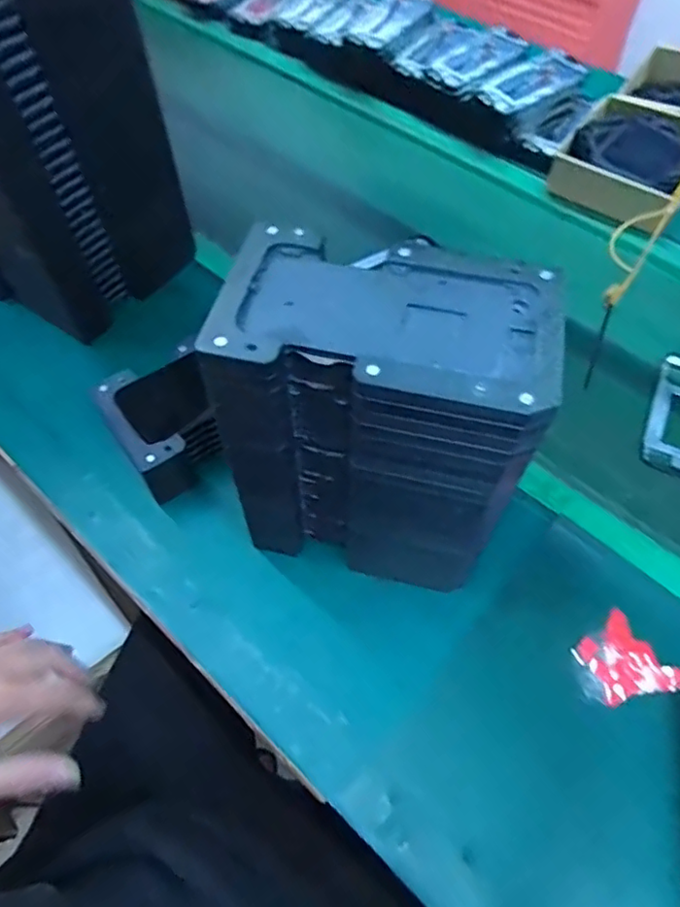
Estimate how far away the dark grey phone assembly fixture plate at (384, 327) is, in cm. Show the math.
Endpoints: (218, 292), (563, 356)
True size ≈ 19.7 cm
Size in pixels = √((563 - 218)² + (356 - 292)²) = 351 px
Focal length ≈ 600 px
Depth = focal length × true size / size in pixels = 600 × 19.7 / 351 = 33.7 cm
